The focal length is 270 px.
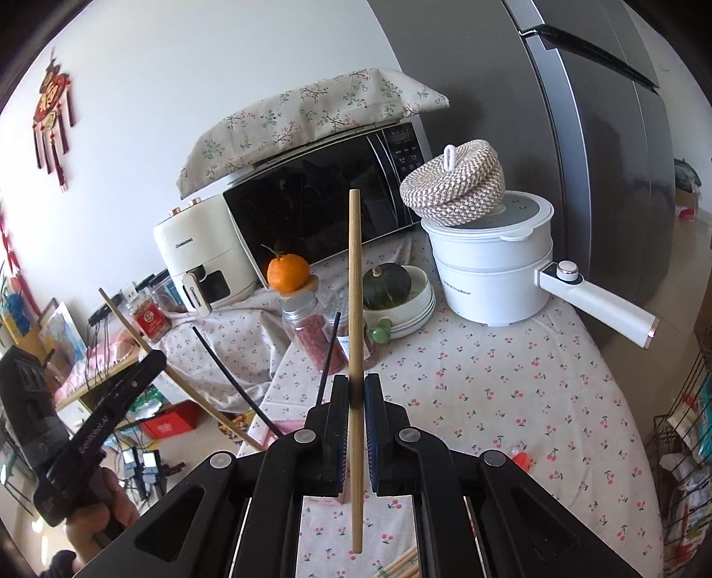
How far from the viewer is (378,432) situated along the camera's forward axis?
0.259ft

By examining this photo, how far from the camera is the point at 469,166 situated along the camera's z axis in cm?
30.6

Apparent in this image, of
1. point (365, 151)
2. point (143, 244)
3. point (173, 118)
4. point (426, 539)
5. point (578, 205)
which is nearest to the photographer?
point (426, 539)

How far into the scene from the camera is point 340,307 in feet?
1.406

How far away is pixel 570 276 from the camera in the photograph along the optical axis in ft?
0.955

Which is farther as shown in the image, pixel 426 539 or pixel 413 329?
pixel 413 329

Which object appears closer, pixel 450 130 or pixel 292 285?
pixel 292 285

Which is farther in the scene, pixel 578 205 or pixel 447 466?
pixel 578 205

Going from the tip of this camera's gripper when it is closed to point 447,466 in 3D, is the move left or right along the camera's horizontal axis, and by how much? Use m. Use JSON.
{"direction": "right", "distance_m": 0.022}

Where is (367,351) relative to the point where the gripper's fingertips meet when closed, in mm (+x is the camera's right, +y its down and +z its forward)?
(15, 26, 316)

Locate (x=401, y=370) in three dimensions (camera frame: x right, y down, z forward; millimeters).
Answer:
(70, 93, 434)

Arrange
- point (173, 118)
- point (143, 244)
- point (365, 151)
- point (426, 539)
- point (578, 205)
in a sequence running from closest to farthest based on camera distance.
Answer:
point (426, 539) < point (578, 205) < point (365, 151) < point (173, 118) < point (143, 244)

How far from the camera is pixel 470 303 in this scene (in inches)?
16.69

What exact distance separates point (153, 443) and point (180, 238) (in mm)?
971

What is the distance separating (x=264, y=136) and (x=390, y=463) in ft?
1.871

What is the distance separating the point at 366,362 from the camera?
455mm

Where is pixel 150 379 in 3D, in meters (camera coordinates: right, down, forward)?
(-0.162, 0.052, 0.165)

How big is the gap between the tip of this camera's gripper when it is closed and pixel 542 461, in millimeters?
269

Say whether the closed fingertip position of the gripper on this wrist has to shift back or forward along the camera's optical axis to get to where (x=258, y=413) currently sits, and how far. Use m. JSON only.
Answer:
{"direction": "forward", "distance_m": 0.159}

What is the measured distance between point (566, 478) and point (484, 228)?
0.346 m

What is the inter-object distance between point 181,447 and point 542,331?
3.984 ft

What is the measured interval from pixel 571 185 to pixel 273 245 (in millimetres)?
626

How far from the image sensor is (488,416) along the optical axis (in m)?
0.311

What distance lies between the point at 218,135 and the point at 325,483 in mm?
592

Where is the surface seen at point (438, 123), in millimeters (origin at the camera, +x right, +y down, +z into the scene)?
(234, -553, 638)

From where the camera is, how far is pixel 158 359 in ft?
0.576

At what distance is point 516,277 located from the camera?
1.167 feet
